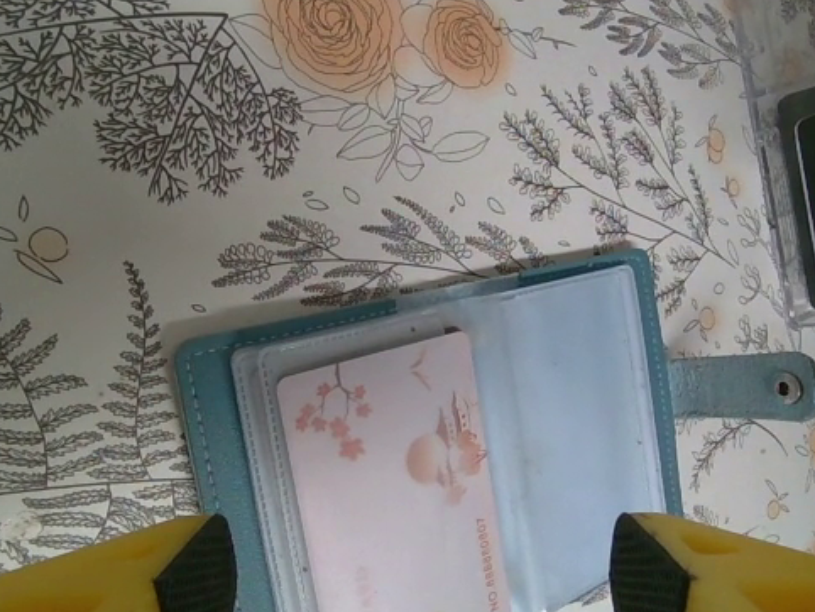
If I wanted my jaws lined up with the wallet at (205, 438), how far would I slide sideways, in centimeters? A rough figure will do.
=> Left by 5 cm
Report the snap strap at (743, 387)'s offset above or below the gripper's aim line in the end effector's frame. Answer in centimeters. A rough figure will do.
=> Down by 5 cm
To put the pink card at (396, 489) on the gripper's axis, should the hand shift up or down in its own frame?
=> Down
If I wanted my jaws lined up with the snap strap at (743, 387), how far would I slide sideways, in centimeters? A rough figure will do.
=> Right by 11 cm
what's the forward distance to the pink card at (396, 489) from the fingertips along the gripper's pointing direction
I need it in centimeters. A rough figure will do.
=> 6 cm
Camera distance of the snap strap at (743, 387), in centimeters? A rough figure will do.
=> 21 cm
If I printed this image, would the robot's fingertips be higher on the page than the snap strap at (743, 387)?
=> No
